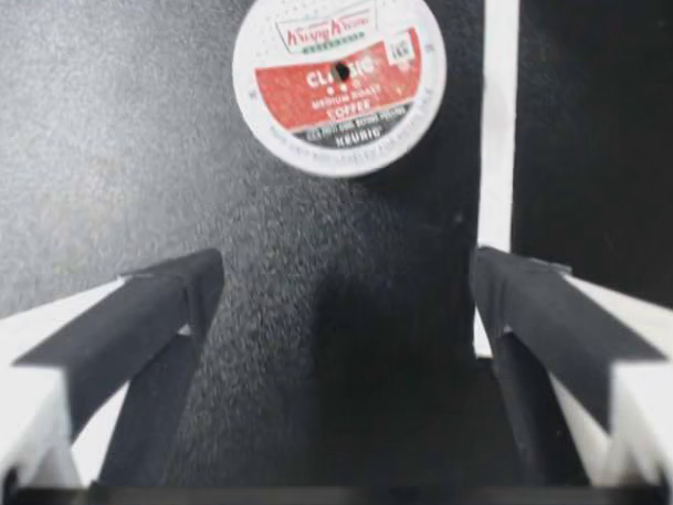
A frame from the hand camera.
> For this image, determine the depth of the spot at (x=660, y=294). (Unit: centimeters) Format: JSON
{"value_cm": 19.8}
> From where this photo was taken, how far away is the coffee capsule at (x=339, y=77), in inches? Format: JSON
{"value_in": 6.8}
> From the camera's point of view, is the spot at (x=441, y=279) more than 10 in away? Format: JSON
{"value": false}
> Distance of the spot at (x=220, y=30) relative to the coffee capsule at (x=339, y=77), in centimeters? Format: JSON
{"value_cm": 5.5}
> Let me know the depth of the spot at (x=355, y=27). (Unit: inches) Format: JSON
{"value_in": 6.7}
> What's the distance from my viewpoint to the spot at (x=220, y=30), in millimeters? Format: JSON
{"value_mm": 208}
